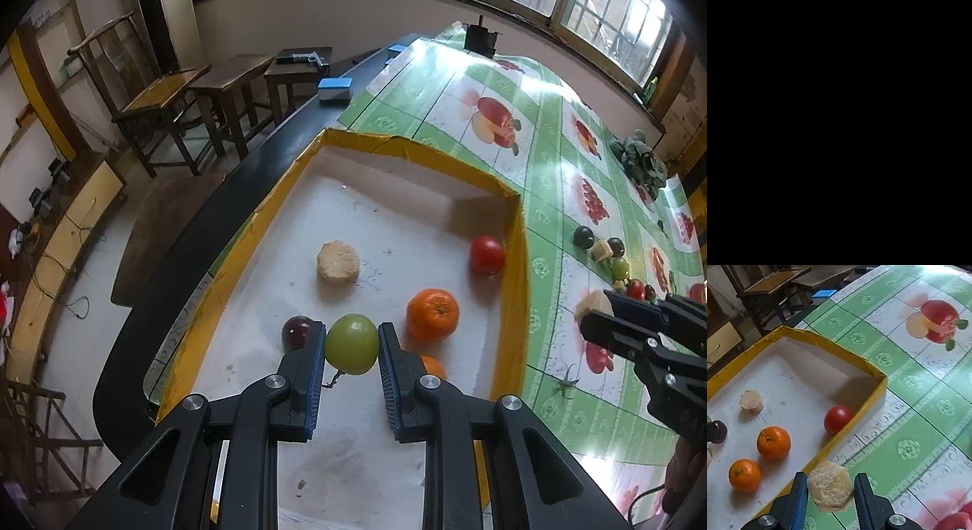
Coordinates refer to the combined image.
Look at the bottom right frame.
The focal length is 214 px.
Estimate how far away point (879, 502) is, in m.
0.09
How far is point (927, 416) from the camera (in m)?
0.22
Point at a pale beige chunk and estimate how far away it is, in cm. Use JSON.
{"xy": [830, 487], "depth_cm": 11.0}
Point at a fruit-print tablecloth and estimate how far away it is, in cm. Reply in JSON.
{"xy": [929, 394], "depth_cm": 22.8}
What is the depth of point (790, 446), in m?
0.22
